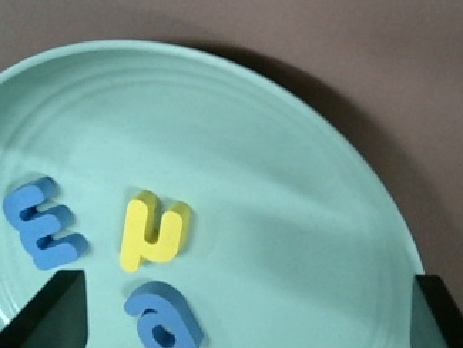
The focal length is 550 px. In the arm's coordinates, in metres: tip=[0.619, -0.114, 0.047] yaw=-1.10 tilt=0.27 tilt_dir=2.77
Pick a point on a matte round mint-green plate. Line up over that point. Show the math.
Matte round mint-green plate: at (295, 268)
Where the gripper would land: (282, 226)
Error right in the picture ≈ 0.005 m
Error up in the picture ≈ -0.017 m
Picture right, in the arm's axes = (cos(yaw), sin(yaw)) = (cos(-1.10), sin(-1.10)) = (0.454, -0.891)
Picture up, in the arm's axes = (-sin(yaw), cos(yaw)) = (0.891, 0.454)
Move = error right * picture right + error up * picture up = 0.005 * (0.454, -0.891) + (-0.017) * (0.891, 0.454) = (-0.013, -0.012) m
New position = tip + move = (0.619, -0.114) + (-0.013, -0.012) = (0.606, -0.126) m
Length of the move = sqrt((-0.013)^2 + (-0.012)^2) = 0.018 m
Lined up before moving (within 0.02 m)? 0.018 < 0.02, so yes
